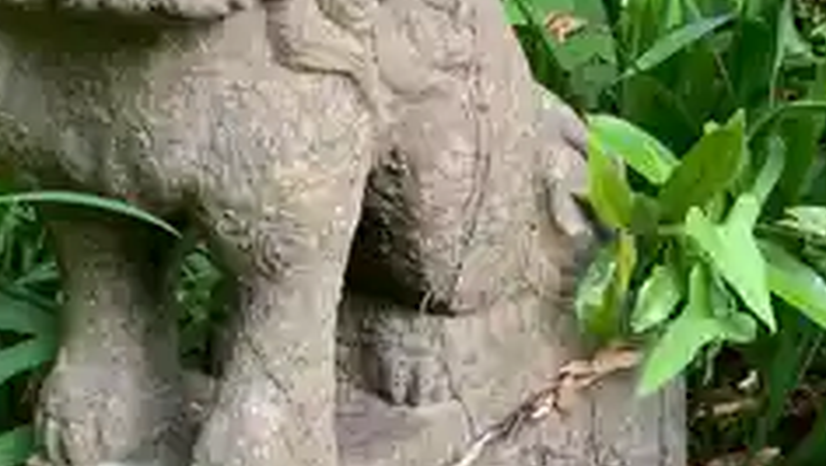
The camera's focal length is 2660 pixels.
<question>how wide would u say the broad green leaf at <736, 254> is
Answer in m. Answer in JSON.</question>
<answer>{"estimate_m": 0.04}</answer>
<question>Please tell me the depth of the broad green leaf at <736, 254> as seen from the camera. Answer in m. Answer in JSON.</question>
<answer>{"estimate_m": 1.99}</answer>
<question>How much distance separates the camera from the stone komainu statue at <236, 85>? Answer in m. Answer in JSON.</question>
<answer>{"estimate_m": 1.77}</answer>
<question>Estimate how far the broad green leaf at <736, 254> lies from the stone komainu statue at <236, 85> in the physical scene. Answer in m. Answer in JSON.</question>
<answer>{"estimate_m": 0.45}</answer>
